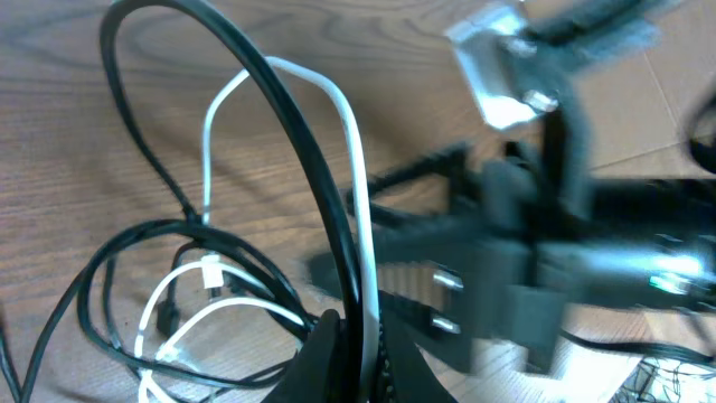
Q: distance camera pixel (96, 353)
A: 11.8 inches
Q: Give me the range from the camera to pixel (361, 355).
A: 3.2 inches
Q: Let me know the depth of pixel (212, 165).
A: 15.1 inches
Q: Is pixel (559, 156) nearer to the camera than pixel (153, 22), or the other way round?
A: Pixel (559, 156)
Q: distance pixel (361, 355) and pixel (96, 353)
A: 12.7 inches
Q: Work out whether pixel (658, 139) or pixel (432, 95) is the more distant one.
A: Pixel (658, 139)
